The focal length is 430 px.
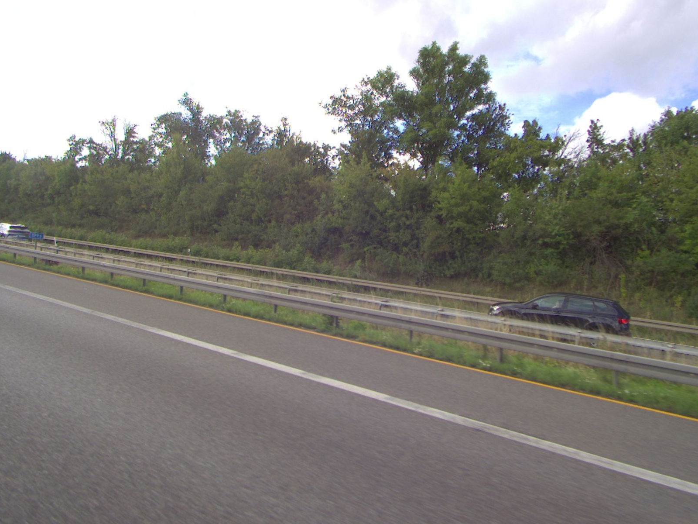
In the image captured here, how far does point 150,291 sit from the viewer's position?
14.4 meters

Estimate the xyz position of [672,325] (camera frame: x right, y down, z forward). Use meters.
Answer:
(13.45, 2.54, 18.28)

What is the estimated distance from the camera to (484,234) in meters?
25.4

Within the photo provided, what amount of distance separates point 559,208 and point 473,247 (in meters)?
4.92

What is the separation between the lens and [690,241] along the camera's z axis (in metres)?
20.9

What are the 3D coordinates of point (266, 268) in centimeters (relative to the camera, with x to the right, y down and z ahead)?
(-570, 43, 2938)

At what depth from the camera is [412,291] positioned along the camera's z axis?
2396 centimetres

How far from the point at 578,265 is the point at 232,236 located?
25.0m

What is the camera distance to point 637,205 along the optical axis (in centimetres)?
2243

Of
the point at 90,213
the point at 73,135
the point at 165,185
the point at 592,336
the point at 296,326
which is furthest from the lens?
the point at 73,135

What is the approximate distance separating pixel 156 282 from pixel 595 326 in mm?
15307

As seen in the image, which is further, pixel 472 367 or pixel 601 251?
pixel 601 251

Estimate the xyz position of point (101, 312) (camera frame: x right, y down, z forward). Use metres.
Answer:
(-5.17, 1.03, 8.83)

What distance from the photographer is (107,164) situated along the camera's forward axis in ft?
164

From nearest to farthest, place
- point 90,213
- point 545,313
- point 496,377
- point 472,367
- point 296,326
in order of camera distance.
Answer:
point 496,377 → point 472,367 → point 296,326 → point 545,313 → point 90,213

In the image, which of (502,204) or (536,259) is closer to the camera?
(536,259)

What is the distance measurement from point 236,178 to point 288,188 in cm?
580

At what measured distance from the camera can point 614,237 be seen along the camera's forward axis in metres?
24.1

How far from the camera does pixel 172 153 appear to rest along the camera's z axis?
139ft

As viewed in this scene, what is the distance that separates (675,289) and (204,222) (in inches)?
1275

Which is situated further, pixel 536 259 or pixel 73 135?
pixel 73 135

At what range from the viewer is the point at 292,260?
28858mm

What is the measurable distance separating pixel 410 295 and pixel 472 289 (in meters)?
3.64
